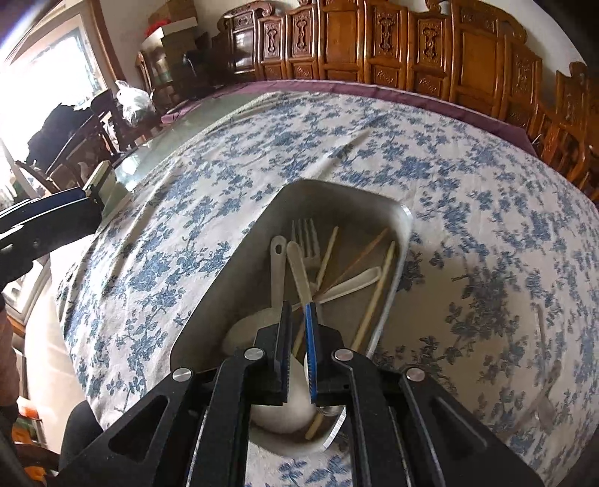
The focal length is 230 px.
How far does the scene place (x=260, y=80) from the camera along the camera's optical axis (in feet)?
3.953

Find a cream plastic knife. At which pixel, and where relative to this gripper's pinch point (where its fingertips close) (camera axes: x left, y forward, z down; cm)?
[300, 271], offset (-0.1, 7.6, -2.0)

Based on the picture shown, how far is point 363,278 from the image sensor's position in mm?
200

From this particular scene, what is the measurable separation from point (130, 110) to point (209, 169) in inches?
63.45

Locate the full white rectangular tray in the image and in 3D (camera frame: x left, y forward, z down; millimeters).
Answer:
(231, 262), at (52, 176, 8)

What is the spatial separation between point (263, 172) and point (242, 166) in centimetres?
4.7

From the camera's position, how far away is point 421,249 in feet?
0.701

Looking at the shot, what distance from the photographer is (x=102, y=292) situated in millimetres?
244

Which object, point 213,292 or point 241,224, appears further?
point 241,224

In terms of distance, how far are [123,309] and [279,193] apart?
240 mm

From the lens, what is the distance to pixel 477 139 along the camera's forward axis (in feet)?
1.074

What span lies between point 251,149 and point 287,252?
25.4 centimetres

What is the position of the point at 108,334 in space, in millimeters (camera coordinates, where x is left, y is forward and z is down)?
(241, 205, 103)

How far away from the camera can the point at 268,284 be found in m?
0.215

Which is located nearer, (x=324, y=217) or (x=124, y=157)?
(x=324, y=217)

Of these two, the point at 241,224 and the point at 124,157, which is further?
the point at 124,157

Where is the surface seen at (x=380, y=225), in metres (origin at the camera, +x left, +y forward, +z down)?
(-0.078, 0.210, -0.026)

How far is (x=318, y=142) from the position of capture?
0.355m

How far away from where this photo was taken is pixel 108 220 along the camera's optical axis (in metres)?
0.347
